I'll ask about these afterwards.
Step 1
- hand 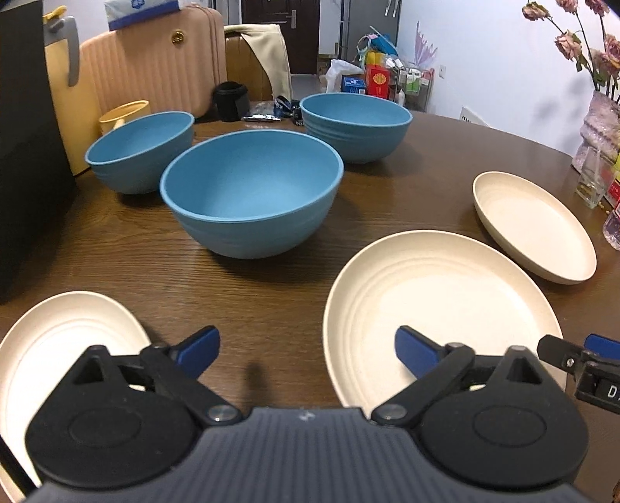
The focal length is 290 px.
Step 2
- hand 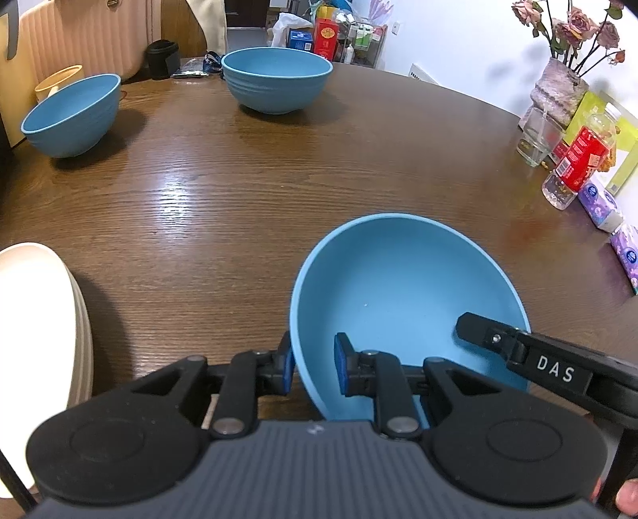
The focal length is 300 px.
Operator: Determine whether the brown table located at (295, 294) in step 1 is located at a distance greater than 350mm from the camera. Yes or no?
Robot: No
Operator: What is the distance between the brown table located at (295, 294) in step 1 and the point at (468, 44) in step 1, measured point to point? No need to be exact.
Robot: Around 1765mm, point to point.
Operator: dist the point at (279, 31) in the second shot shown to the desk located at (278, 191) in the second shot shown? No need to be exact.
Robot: The distance is about 2169mm.
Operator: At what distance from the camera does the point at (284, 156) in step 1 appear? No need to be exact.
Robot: That's 286mm.
